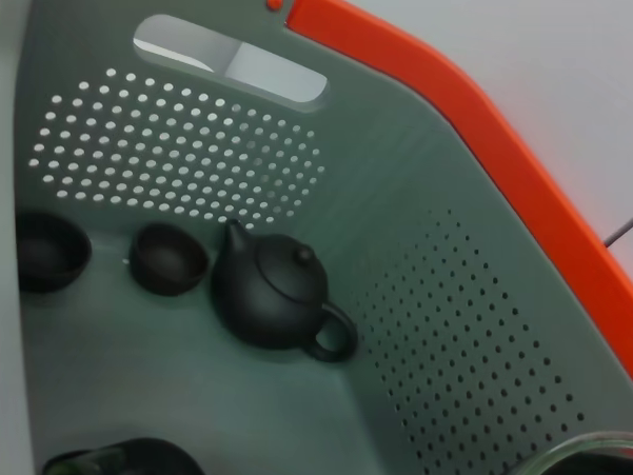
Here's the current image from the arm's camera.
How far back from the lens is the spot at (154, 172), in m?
roughly 0.381 m
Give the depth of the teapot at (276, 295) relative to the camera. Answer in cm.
roughly 39.4 cm
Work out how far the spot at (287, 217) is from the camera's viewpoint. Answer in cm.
roughly 45.0 cm
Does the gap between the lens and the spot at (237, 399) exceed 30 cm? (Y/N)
Y
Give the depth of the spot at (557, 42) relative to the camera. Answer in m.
roughly 0.360 m
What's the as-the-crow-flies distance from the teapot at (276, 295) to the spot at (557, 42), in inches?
roughly 8.6 in
